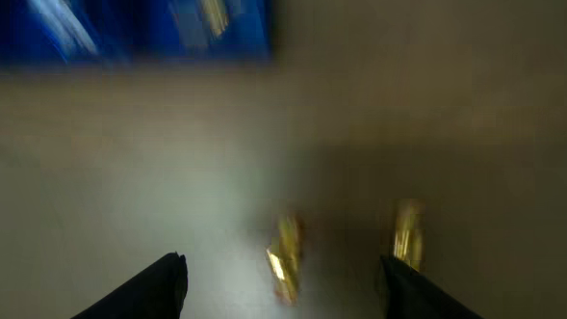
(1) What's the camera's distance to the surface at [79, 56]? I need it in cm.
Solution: 20.0
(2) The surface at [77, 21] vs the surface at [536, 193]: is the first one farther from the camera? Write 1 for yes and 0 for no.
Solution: 0
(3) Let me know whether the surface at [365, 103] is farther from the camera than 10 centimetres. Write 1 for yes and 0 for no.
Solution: 1
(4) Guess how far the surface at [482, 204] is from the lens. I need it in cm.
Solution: 21.7
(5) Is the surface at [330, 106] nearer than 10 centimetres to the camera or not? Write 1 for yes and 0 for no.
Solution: 0
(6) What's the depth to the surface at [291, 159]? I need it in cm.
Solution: 22.1
